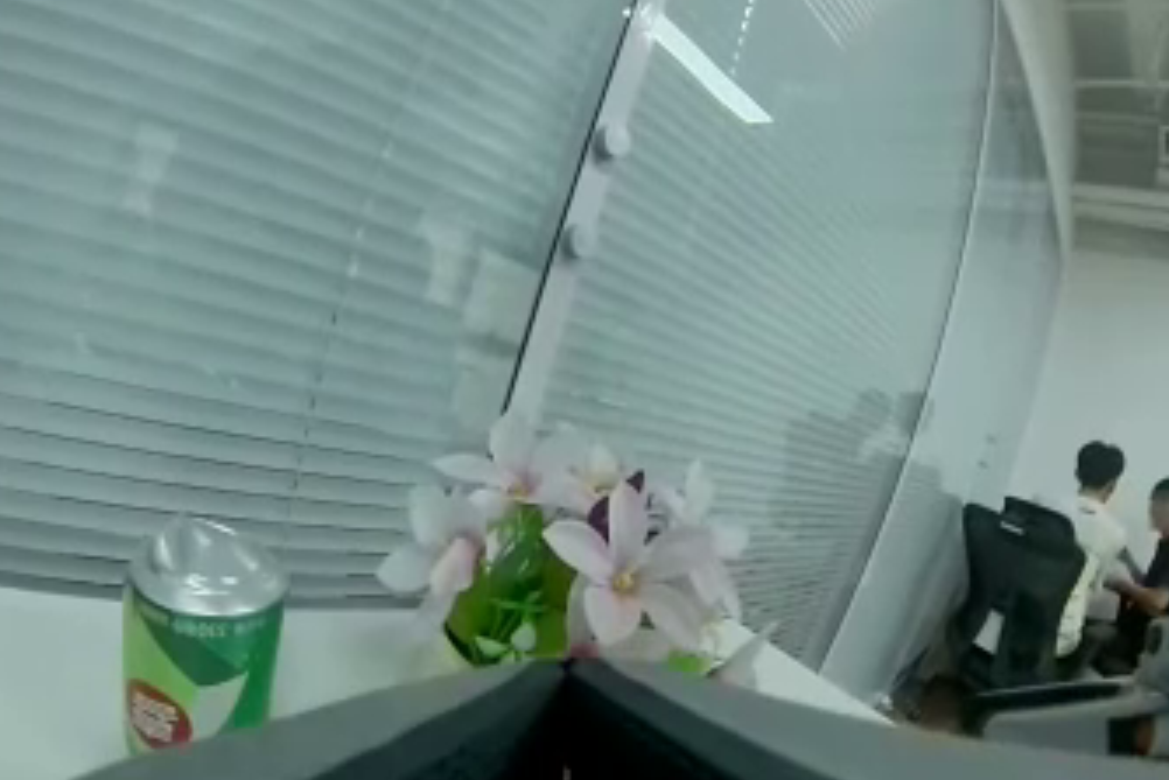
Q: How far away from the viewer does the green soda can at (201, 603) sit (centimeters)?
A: Approx. 15.7 centimetres
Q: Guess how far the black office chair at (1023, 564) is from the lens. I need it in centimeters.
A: Approx. 155.2 centimetres
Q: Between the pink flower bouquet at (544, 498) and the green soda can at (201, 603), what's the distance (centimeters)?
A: Approx. 14.0 centimetres
